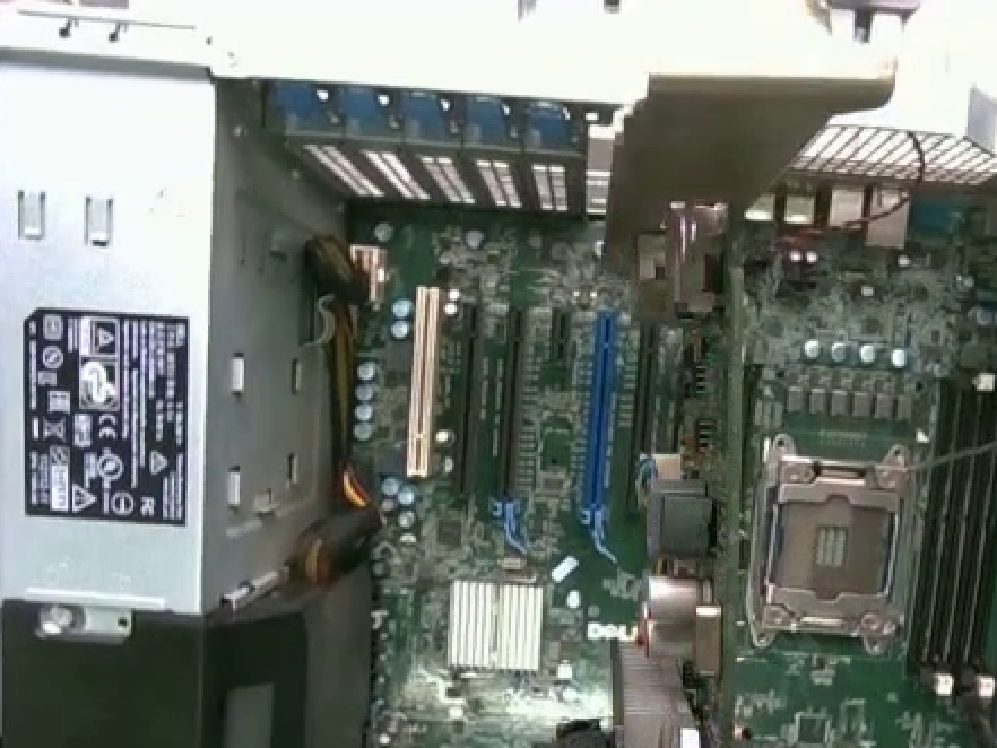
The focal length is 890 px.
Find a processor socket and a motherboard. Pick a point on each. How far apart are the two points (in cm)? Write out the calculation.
Processor socket: pixel (835, 520), depth ≈ 42.4 cm
Motherboard: pixel (527, 419), depth ≈ 41.8 cm
Gap across the image ≈ 15.3 cm
Depth gap = 42.4 - 41.8 = 0.6 cm
Total distance = sqrt(gap across the image^2 + depth gap^2) = sqrt(15.3^2 + 0.6^2) = 15.3 cm
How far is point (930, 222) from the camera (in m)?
0.407
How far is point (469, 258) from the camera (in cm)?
41.0
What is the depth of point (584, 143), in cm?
30.1
